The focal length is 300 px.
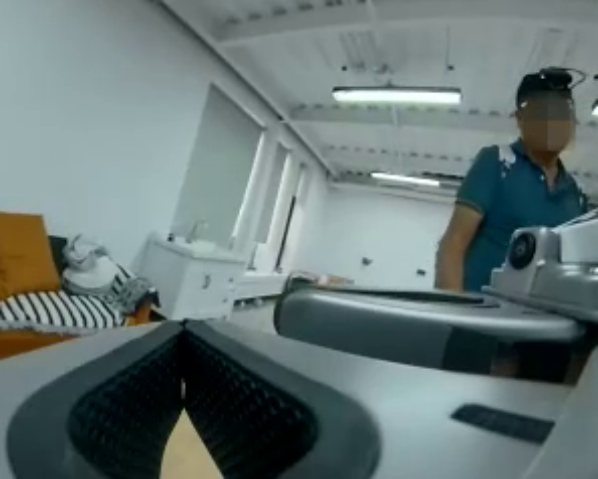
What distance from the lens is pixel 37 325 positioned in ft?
3.513

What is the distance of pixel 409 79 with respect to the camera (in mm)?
2966

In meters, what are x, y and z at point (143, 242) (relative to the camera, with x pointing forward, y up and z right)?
(2.421, -0.068, -1.307)

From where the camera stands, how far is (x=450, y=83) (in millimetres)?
2904

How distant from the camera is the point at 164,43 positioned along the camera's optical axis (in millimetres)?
2050

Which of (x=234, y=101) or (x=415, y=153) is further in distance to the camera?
(x=415, y=153)

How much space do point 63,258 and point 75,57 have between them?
1409 mm

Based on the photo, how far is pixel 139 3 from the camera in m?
1.700

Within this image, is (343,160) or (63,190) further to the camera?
(343,160)

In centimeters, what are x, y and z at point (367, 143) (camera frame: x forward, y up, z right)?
(523.0, 156.4, 121.2)

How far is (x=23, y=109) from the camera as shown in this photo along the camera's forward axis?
1.177 metres

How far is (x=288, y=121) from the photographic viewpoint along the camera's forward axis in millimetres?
4194

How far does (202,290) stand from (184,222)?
0.758 m

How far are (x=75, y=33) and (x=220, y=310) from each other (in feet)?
9.030

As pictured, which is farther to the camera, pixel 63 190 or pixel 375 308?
pixel 63 190

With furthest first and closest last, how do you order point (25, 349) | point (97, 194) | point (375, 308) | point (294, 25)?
point (294, 25), point (97, 194), point (25, 349), point (375, 308)

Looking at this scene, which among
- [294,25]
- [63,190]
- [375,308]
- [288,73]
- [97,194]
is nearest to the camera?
[375,308]

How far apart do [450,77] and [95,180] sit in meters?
3.333

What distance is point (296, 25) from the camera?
6.953 ft

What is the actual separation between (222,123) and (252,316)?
244.4cm

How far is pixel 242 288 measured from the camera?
163.86 inches

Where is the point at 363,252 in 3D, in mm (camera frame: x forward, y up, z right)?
(6780, -282, 1340)

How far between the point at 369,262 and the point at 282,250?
2.114m
